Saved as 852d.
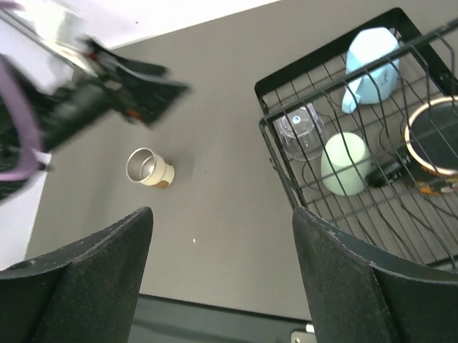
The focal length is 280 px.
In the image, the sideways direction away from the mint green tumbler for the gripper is left.
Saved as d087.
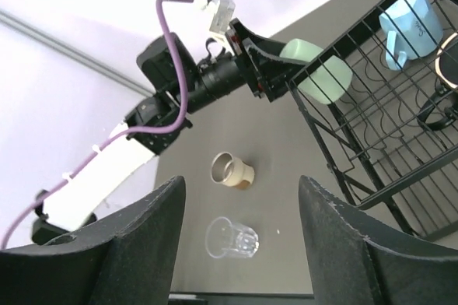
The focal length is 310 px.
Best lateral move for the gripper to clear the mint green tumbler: left.
